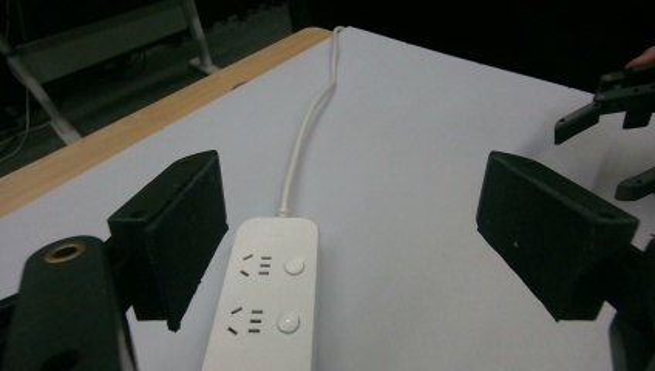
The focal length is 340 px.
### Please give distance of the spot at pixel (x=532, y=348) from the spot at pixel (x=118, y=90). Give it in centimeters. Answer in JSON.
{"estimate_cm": 195.1}

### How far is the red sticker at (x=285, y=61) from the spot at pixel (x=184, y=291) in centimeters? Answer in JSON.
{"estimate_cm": null}

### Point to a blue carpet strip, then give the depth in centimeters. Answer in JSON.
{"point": null, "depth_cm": null}

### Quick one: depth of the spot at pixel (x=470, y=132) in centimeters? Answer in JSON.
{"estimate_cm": 40.3}

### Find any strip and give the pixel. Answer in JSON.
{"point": [266, 309]}

